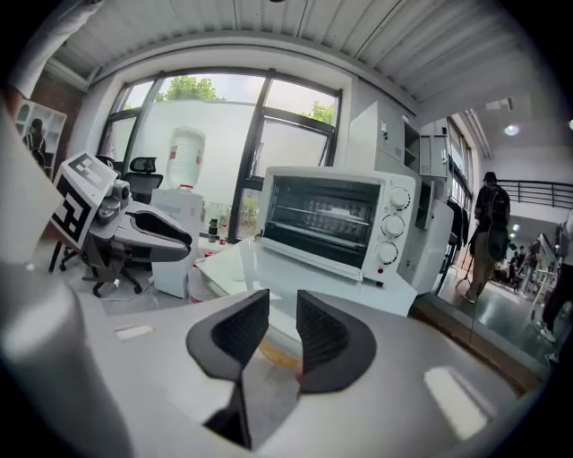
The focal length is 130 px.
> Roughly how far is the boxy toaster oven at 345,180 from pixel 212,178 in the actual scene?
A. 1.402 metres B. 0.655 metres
A. 1.402 metres
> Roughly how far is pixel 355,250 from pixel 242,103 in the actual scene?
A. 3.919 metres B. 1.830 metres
B. 1.830 metres
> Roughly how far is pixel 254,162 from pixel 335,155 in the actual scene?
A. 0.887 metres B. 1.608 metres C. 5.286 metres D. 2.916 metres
A. 0.887 metres
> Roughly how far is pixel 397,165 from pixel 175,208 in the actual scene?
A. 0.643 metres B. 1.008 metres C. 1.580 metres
C. 1.580 metres
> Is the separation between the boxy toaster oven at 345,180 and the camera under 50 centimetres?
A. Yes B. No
A. Yes
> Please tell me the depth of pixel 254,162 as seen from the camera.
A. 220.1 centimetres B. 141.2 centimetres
B. 141.2 centimetres
